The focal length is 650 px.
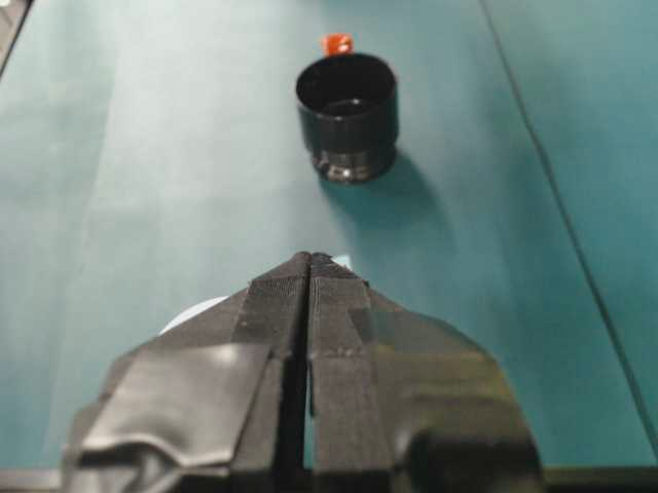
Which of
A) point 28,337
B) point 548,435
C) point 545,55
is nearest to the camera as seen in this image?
point 548,435

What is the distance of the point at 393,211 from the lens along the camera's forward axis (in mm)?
453

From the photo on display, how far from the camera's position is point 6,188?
511mm

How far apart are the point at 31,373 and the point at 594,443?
0.339 metres

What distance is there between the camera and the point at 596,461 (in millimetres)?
336

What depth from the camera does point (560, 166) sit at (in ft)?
1.515

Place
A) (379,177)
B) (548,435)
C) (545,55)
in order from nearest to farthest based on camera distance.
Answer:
(548,435), (379,177), (545,55)

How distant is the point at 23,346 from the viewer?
1.370 feet

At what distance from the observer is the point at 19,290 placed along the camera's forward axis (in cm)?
44.6

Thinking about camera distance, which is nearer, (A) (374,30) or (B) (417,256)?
(B) (417,256)

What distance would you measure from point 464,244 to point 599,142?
142mm

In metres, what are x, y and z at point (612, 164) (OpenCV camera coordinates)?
(0.194, -0.080, 0.459)

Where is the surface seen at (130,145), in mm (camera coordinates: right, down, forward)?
(-174, -108, 525)

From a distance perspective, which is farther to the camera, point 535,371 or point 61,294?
point 61,294

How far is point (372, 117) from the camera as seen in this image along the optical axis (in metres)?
0.415

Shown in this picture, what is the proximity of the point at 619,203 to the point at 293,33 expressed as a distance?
0.332m

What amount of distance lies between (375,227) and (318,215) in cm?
4.3

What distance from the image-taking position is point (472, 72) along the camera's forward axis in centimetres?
53.4

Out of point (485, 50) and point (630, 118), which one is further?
point (485, 50)

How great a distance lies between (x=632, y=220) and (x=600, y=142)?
0.077 metres

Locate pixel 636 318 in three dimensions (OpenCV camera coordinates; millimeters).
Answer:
(177, 26, 384)

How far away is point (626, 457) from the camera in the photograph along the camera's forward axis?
13.19 inches

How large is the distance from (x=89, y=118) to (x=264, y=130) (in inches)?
6.33
